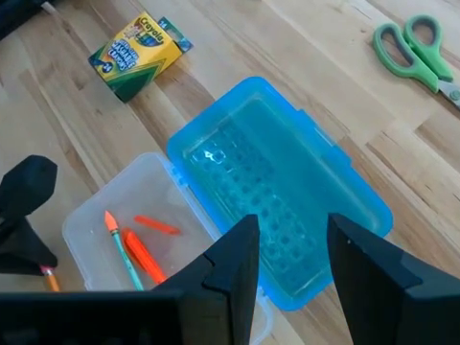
If the gripper has to get closer to the yellow-green crayon box at column 149, row 43, which way should it move vertically in the image, down or up?
=> Up
Looking at the picture, would you say the yellow-green crayon box at column 149, row 43 is left or right of the lid at column 260, row 163?
=> Left
Which way in the image, up or down, should the robot move the yellow-green crayon box at column 149, row 43 to put it at the lid at column 260, row 163?
=> Down
Is 40 cm forward too far, in the sense that the gripper's fingertips would go past the lid at column 260, row 163?
=> Yes
